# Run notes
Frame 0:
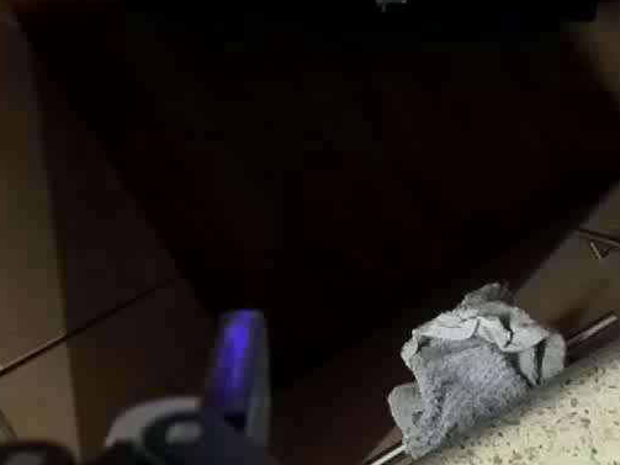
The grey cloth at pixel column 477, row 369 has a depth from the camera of 61 centimeters.
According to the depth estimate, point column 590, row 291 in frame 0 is 74 centimeters from the camera.
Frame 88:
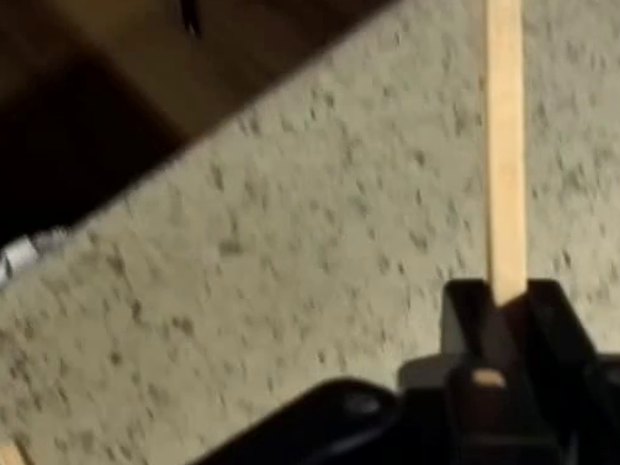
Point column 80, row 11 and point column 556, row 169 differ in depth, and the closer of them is point column 556, row 169.
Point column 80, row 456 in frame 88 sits 30 centimeters from the camera.
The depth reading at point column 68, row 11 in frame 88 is 143 centimeters.
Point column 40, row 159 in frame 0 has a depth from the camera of 102 centimeters.
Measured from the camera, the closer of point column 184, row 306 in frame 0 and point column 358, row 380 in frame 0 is point column 358, row 380 in frame 0.
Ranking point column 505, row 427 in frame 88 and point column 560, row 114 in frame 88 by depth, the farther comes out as point column 560, row 114 in frame 88.
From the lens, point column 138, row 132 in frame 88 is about 134 centimeters away.
